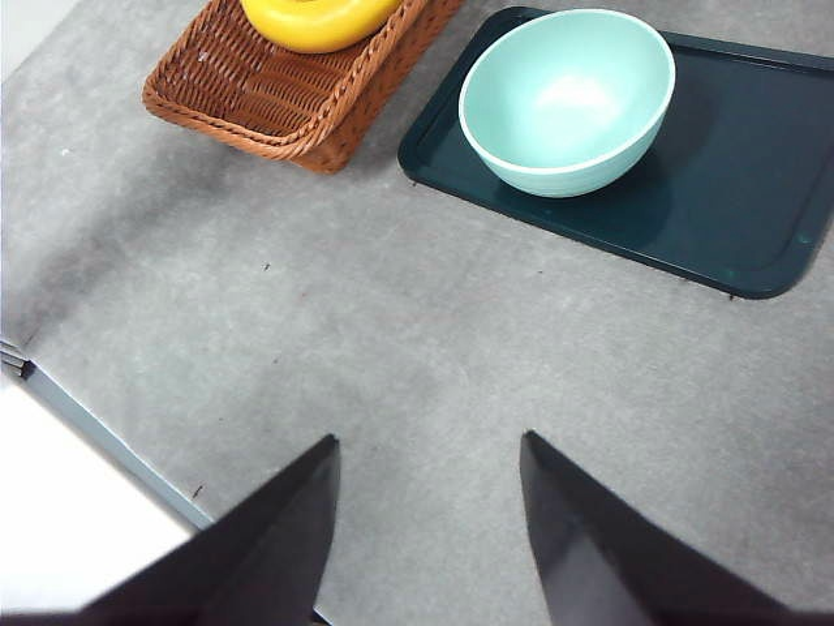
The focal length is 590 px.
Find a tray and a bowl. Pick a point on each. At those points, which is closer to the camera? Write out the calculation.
Tray: pixel (730, 197), depth ~ 33.5 cm
Bowl: pixel (571, 98), depth ~ 38.4 cm
Depths: 33.5 < 38.4
Closer: tray
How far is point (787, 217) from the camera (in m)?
0.319
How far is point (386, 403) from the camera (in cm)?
34.9
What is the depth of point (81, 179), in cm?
54.2
